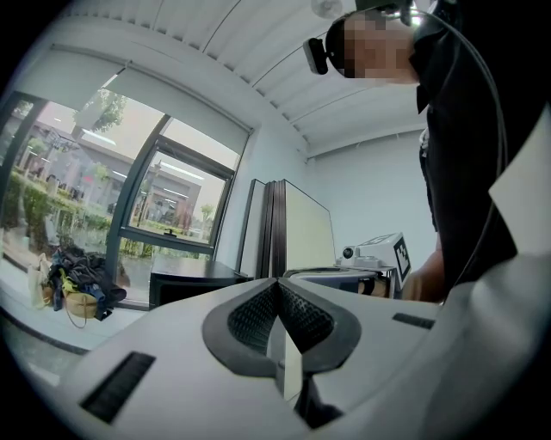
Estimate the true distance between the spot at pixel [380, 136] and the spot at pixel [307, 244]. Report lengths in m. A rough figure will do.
1.73m
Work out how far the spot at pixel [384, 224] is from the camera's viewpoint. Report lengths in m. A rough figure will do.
1.19m
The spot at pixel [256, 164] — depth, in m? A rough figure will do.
1.33m
